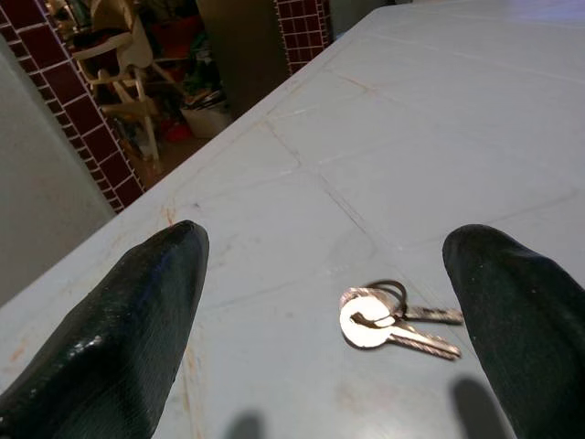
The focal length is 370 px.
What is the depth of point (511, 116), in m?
0.285
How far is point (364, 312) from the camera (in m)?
0.172
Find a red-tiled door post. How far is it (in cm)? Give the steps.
Location: (29, 32)
Opposite edges: (51, 111), (88, 90)
Apparent size = √((88 − 51)² + (111 − 90)²) = 43 px
Real size ≈ 6.5 cm
Depth = focal length × real size ÷ apparent size = 370 × 6.5 ÷ 43 = 55.9 cm
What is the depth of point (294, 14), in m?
1.201
